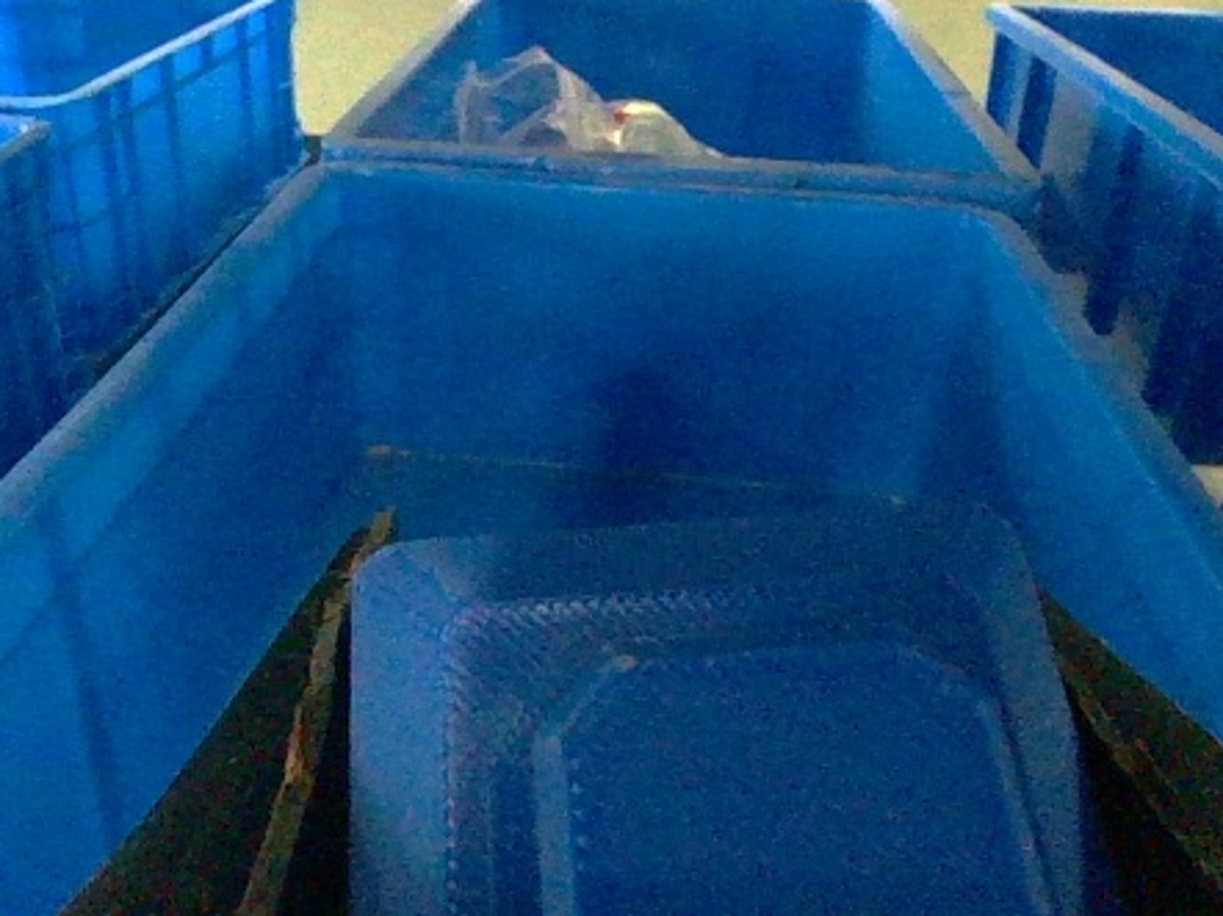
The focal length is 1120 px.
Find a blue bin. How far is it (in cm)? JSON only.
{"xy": [817, 89], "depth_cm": 94.0}
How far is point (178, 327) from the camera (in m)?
0.37
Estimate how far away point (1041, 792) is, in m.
0.08
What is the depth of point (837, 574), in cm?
7.1
